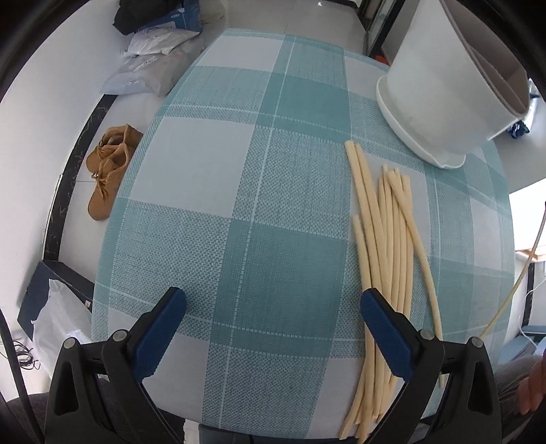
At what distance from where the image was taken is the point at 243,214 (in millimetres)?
123

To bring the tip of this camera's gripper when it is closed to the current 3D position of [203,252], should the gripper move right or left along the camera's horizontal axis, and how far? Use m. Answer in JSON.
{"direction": "left", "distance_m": 0.040}

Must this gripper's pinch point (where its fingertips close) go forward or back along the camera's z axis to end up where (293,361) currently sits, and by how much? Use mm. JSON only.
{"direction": "back", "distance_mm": 23}

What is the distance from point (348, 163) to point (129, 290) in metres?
0.171

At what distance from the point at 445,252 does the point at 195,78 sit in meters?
0.261

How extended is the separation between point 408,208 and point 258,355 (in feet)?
0.460

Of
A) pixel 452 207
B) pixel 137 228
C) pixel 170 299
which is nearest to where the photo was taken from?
pixel 170 299

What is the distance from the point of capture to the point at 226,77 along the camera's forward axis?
14.4 cm

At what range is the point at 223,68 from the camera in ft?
0.480

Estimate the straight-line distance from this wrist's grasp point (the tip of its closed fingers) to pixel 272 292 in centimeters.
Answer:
1.5

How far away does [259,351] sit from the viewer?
108mm

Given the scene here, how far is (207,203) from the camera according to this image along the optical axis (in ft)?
0.401

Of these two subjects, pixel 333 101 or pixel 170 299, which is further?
pixel 333 101

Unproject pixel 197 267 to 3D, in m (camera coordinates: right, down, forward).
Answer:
(-0.043, 0.020, 0.115)

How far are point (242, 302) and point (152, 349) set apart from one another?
2.28 inches

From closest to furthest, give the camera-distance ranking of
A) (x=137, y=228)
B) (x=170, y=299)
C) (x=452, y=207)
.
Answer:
(x=170, y=299) → (x=137, y=228) → (x=452, y=207)

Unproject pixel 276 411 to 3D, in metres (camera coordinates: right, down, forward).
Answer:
(0.003, 0.114, 0.099)

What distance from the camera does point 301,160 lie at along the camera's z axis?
0.436 ft

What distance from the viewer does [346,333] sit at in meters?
0.113

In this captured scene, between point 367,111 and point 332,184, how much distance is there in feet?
0.289

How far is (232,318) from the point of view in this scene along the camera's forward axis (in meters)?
0.111

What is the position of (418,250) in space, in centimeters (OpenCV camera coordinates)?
(10.4, 1.2, 12.4)

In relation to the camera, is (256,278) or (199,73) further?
(199,73)

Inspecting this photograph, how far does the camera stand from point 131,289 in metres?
0.108

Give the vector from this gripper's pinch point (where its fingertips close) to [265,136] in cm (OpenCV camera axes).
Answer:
(-0.5, -10.1, 0.4)

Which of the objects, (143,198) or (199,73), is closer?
(143,198)

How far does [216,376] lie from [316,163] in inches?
5.91
